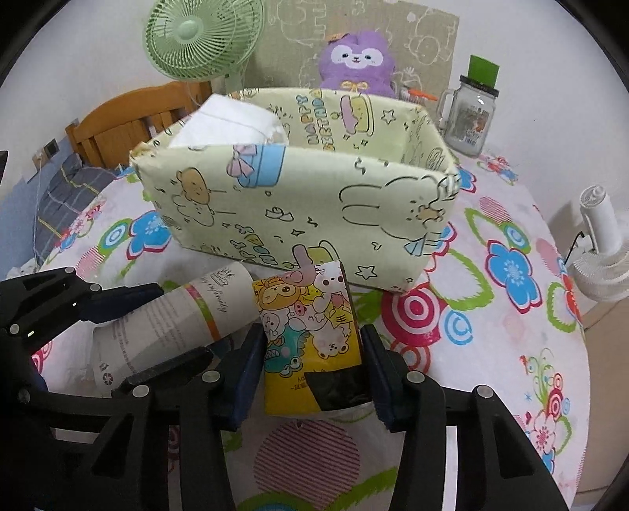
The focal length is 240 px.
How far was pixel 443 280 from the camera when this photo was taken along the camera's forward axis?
0.175 metres

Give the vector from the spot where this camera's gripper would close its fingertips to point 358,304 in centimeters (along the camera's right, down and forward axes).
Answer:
(3.1, -1.2, 3.6)

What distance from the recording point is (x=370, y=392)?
8.9 cm

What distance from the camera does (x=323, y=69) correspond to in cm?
32.7

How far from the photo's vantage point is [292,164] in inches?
3.95

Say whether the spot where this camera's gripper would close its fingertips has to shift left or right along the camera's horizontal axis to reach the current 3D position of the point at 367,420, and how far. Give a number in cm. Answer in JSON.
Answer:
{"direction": "right", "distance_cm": 3.0}

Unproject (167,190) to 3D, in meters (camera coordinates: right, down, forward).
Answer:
(-0.089, -0.049, 0.123)

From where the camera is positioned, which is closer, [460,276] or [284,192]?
[284,192]

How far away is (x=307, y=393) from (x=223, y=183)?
0.351ft

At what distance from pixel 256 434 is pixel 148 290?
0.109 m

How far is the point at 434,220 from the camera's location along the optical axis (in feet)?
0.349

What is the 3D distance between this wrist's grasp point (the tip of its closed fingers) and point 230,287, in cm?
5.5

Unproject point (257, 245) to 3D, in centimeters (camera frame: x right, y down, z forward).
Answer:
(-3.6, -1.6, 15.5)

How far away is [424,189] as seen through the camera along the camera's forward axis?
0.310 ft

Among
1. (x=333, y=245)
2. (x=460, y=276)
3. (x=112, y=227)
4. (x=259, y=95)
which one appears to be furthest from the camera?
(x=112, y=227)

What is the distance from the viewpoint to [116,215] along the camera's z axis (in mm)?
238

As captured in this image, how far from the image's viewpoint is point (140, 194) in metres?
0.260

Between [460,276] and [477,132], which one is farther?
[477,132]

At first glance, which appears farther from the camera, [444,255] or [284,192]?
[444,255]

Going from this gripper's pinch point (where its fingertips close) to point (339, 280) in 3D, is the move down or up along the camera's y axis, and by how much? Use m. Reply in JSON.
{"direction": "up", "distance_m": 0.031}

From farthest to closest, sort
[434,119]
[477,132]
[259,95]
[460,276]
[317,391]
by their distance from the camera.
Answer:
[434,119] → [477,132] → [259,95] → [460,276] → [317,391]

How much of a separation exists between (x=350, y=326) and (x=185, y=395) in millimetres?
74

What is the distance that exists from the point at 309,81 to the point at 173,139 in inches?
17.19

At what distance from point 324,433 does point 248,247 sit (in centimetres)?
12.7

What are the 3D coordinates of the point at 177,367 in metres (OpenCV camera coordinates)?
(-0.064, 0.047, 0.096)

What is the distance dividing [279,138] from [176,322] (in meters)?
0.156

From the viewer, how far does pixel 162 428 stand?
5.7cm
